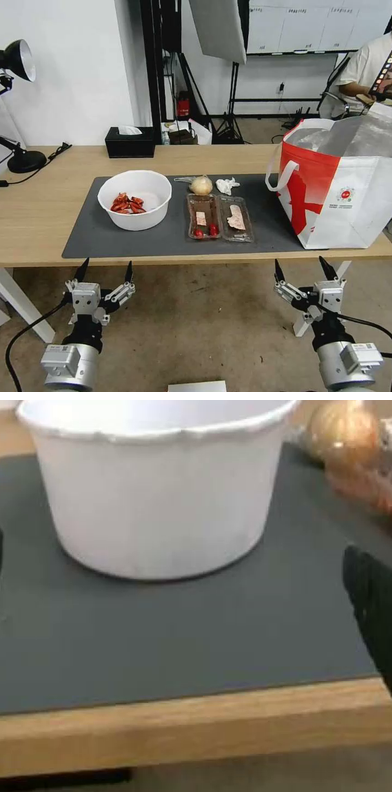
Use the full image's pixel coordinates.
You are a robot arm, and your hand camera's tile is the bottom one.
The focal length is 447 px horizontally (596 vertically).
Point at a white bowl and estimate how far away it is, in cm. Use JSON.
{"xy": [160, 466], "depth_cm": 28.7}
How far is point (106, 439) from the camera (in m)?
0.279
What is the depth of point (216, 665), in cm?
26.4
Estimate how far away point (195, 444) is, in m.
0.281
